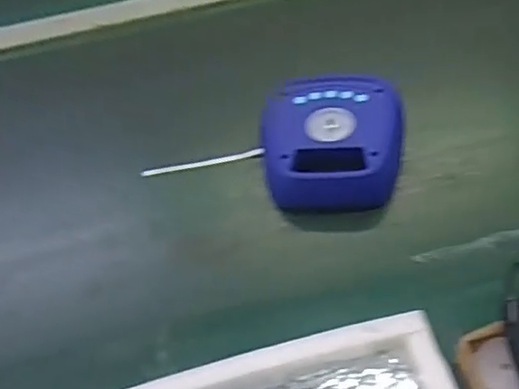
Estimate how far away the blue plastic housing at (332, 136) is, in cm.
69.6
